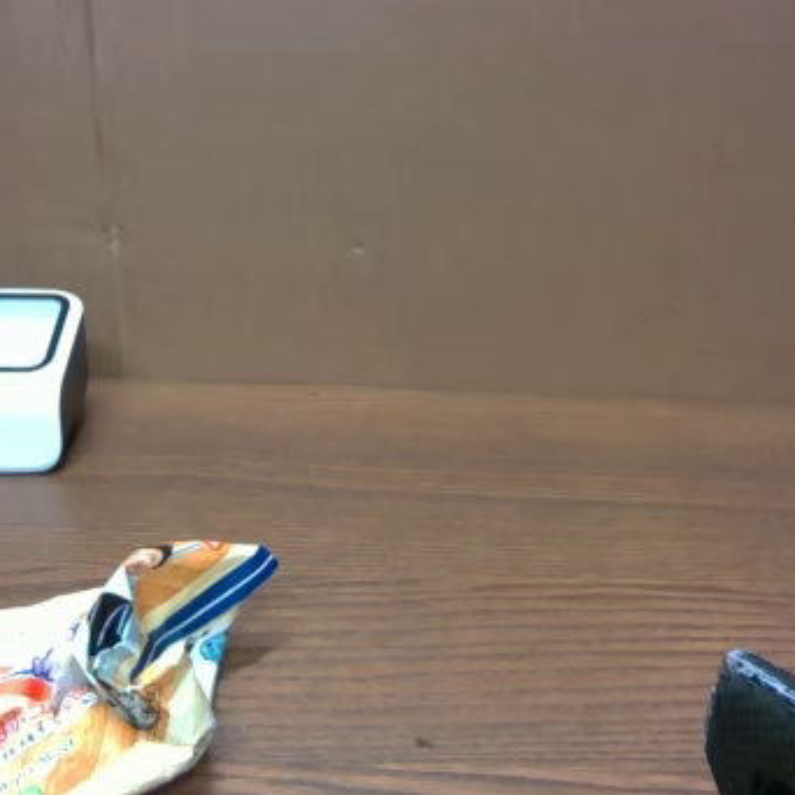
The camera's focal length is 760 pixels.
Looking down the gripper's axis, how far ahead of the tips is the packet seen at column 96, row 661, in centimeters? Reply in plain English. The gripper's remaining advance to be level with the packet seen at column 96, row 661 is 14.0 centimeters.
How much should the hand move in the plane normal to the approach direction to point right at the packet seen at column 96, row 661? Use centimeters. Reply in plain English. The in-plane displacement from the gripper axis to the packet seen at column 96, row 661 amounts to 9.0 centimeters left and 12.5 centimeters down.
